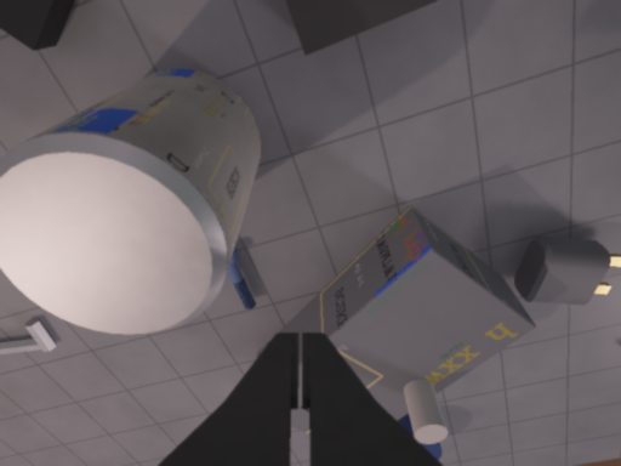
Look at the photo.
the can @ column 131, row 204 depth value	110 mm.
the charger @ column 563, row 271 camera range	230 mm.
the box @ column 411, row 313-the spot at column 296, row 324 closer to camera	The box @ column 411, row 313.
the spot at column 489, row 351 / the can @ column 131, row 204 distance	213 mm.
